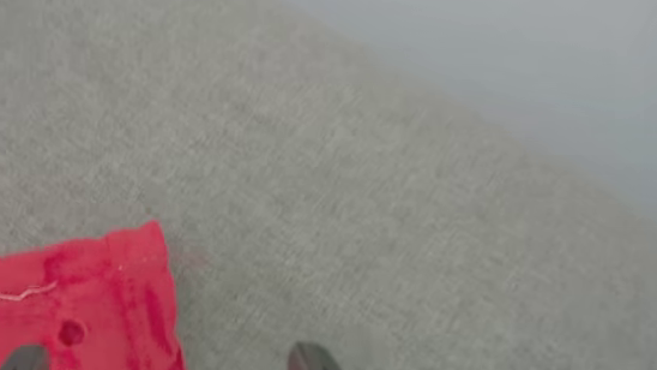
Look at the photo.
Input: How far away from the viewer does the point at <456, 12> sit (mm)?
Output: Close to 386mm.
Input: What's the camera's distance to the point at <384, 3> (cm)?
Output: 40.0cm from the camera.
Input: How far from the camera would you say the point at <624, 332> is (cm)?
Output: The depth is 22.9cm.
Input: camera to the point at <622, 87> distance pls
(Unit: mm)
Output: Maybe 380mm.
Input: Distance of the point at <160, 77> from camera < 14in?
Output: yes
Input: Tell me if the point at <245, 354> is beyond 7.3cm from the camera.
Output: yes
